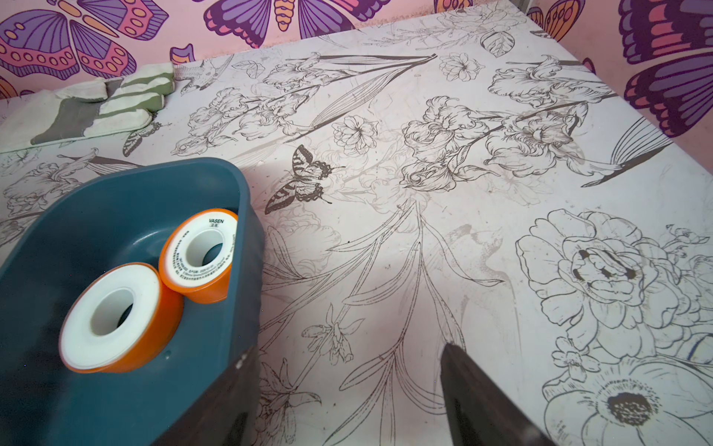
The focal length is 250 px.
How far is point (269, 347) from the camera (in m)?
0.18
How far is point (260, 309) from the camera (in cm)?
20.1
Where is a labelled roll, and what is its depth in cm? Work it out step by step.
Location: (112, 313)
Edges: (84, 290), (151, 359)
Size in pixels = sqrt((151 - 84)**2 + (359 - 290)**2) = 96 px
True size ~ 7.4 cm
Depth = focal length * true size / size in pixels = 250 * 7.4 / 96 = 19.3 cm
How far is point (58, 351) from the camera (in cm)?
18.6
